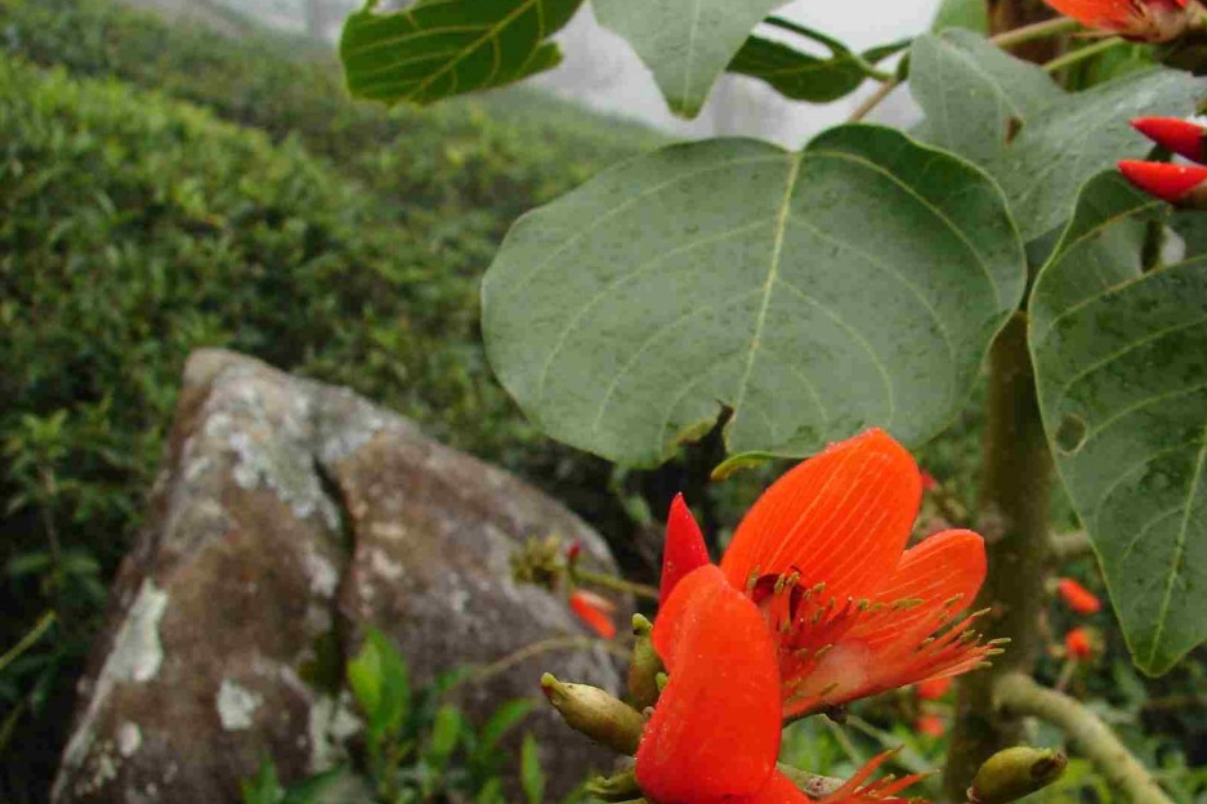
how long is the green leaf at pixel column 752, row 293 actually, not in the image
I need it in centimetres. A rough figure will do. Answer: approx. 14 cm
Estimate depth: the flower cluster at pixel column 791, row 662. I need it in centimetres. A rough figure will do. Answer: approx. 33 cm
